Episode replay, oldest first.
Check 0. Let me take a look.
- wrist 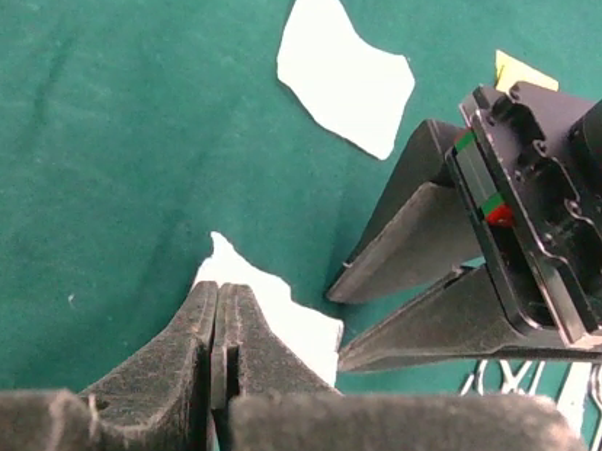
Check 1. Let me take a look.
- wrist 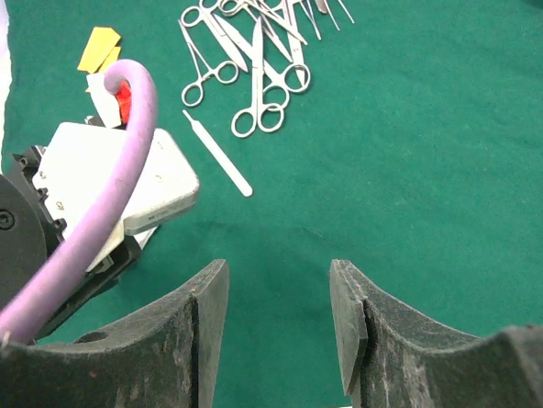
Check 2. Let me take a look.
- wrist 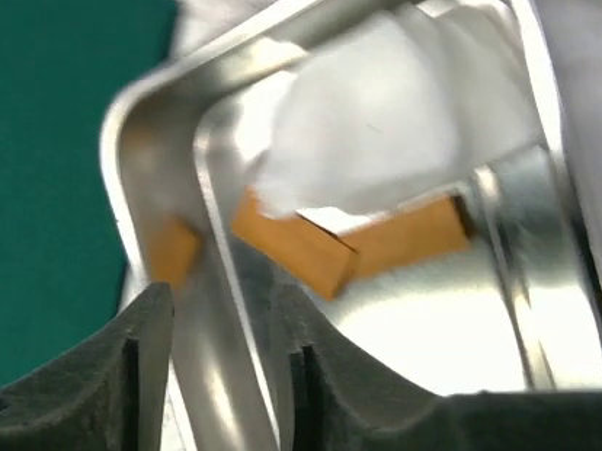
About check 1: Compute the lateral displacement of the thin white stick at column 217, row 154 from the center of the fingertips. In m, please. For the fingers to line up with the thin white stick at column 217, row 154, the hand should shift 0.062 m to the left.
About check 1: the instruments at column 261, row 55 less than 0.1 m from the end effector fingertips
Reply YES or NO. NO.
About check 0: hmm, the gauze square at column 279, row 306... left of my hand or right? To reach the gauze square at column 279, row 306, the hand has to go right.
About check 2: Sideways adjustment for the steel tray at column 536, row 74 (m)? The left/right displacement of the steel tray at column 536, row 74 relative to the tool tip is 0.070 m to the right.
